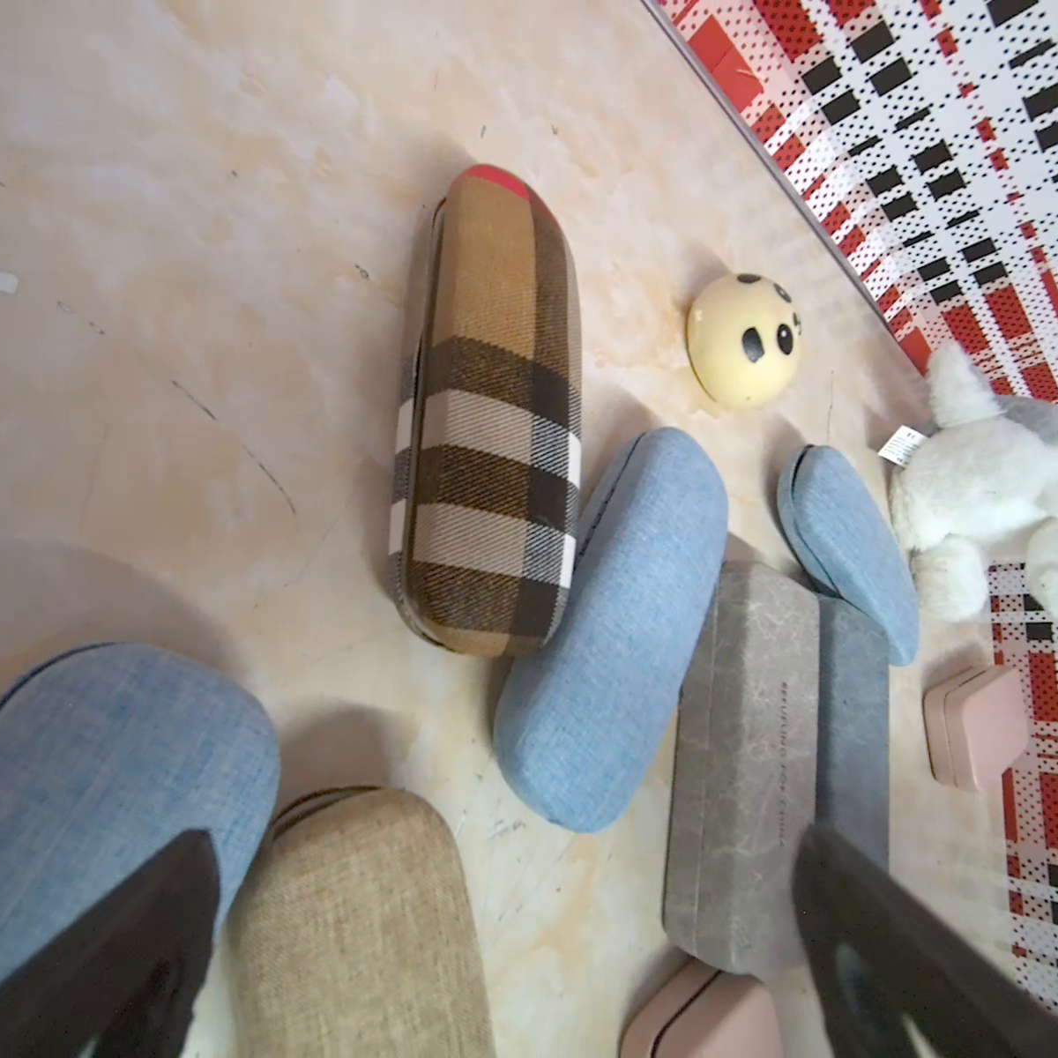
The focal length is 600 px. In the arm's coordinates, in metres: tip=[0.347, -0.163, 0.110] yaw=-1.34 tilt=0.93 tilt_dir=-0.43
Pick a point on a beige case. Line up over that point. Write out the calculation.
Beige case: at (370, 925)
Going straight down, the gripper lands at: (285, 776)
Gap right in the image ≈ 0.011 m
Gap up in the image ≈ -0.029 m
Image right, in the arm's axes = (cos(yaw), sin(yaw)) = (cos(-1.34), sin(-1.34)) = (0.229, -0.973)
Image up, in the arm's axes = (-sin(yaw), cos(yaw)) = (0.973, 0.229)
Move = gap right * image right + gap up * image up = 0.011 * (0.229, -0.973) + (-0.029) * (0.973, 0.229) = (-0.026, -0.017) m
New position = tip + move = (0.347, -0.163) + (-0.026, -0.017) = (0.321, -0.180) m
Distance to move = sqrt((-0.026)^2 + (-0.017)^2) = 0.031 m
Lined up already (within 0.02 m)? 0.031 >= 0.02, so no
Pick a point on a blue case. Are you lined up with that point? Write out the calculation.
Blue case: at (41, 824)
Going straight down, the gripper lands at: (285, 776)
Gap right in the image ≈ -0.056 m
Gap up in the image ≈ 0.002 m
Image right, in the arm's axes = (cos(yaw), sin(yaw)) = (cos(-1.34), sin(-1.34)) = (0.229, -0.973)
Image up, in the arm's axes = (-sin(yaw), cos(yaw)) = (0.973, 0.229)
Move = gap right * image right + gap up * image up = -0.056 * (0.229, -0.973) + 0.002 * (0.973, 0.229) = (-0.011, 0.055) m
New position = tip + move = (0.347, -0.163) + (-0.011, 0.055) = (0.336, -0.108) m
Distance to move = sqrt((-0.011)^2 + 0.055^2) = 0.056 m
Lined up (within 0.02 m)? 0.056 >= 0.02, so no
